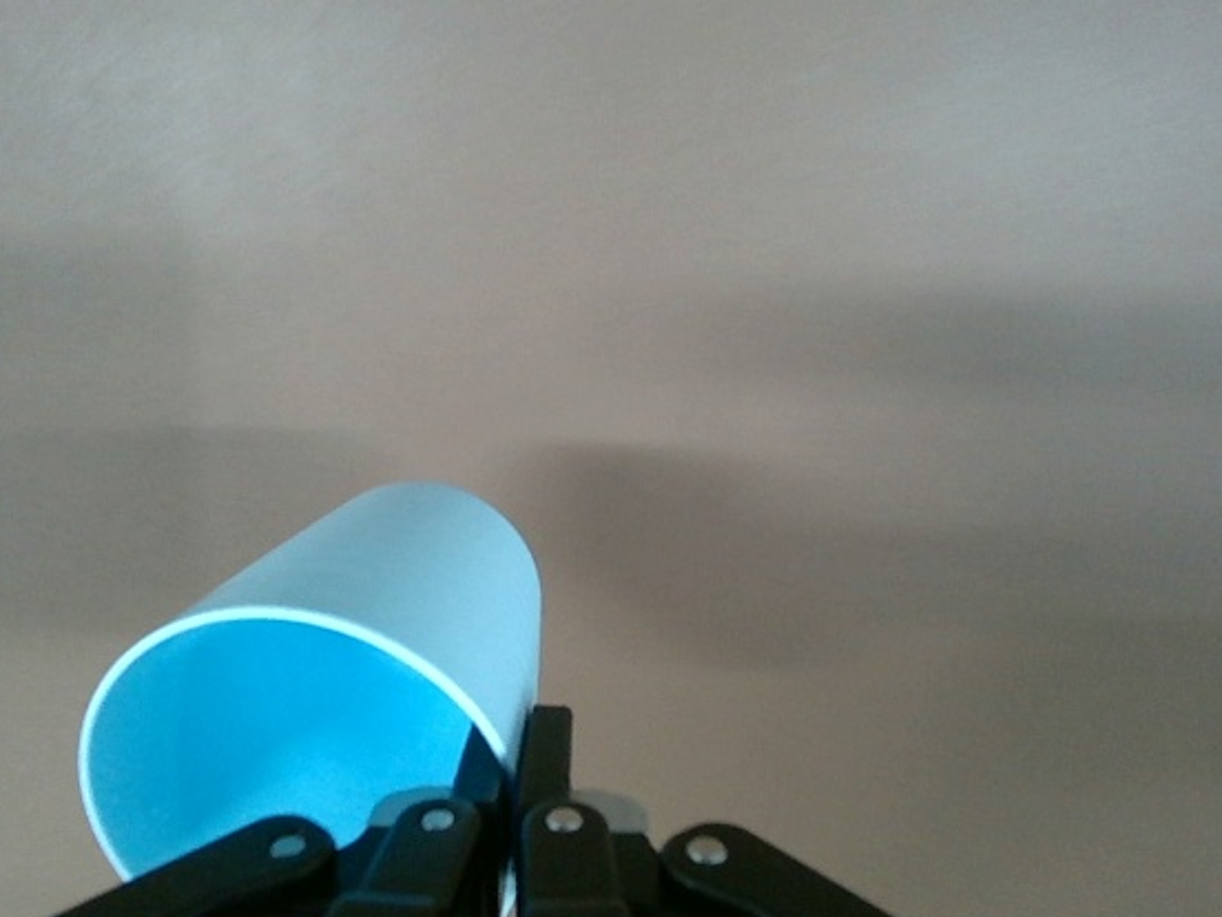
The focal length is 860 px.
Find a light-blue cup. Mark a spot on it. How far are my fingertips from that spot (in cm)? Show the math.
Where the fingertips would meet: at (522, 786), depth ≈ 16.4 cm
Light-blue cup: at (326, 685), depth ≈ 20.6 cm
Forward = object depth − fingertip depth = 20.6 − 16.4 = 4.2 cm
Right of the fingertips ≈ -5.0 cm
Down from the fingertips ≈ -0.8 cm
Distance = √(forward² + right² + down²) = √(4.2² + (-5.0)² + (-0.8)²) = 6.6 cm
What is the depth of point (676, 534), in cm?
31.5
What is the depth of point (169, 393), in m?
0.304
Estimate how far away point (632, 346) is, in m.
0.295
